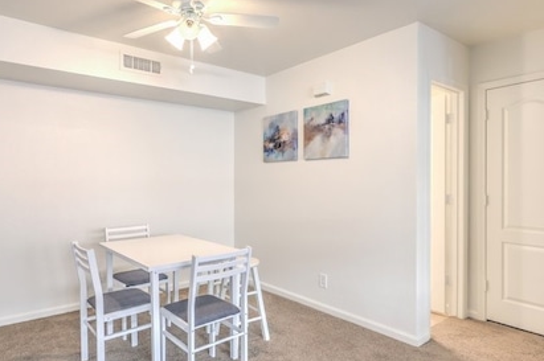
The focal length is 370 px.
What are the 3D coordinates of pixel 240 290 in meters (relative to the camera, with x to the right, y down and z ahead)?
(-0.23, 0.74, 2.49)

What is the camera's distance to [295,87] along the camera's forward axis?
3.91m

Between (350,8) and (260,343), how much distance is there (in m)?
2.53

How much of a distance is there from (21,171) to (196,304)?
2.06m

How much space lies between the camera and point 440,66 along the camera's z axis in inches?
127

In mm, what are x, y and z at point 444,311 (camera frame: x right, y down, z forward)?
(1572, 1227, 3700)

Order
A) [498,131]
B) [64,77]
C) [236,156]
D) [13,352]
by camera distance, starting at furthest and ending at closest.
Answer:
1. [236,156]
2. [498,131]
3. [64,77]
4. [13,352]

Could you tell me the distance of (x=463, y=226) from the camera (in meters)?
3.58

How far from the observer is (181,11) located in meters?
2.24

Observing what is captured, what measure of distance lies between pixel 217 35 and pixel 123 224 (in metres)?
2.08

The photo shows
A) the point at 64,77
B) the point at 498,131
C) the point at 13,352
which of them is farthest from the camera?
the point at 498,131

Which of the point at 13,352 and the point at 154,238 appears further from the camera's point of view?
the point at 154,238

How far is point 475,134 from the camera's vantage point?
141 inches

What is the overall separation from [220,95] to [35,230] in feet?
7.28

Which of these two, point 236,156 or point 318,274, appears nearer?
point 318,274

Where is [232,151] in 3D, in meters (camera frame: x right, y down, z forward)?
(-0.54, -0.37, 4.68)

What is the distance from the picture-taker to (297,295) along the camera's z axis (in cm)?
389

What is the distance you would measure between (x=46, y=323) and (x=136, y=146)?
186 centimetres

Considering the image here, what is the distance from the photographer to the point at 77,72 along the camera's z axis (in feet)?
9.39

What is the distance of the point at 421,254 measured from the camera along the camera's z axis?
3.04m

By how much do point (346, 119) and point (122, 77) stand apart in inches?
80.0

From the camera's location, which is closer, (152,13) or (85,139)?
(152,13)

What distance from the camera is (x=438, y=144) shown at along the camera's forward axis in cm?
370
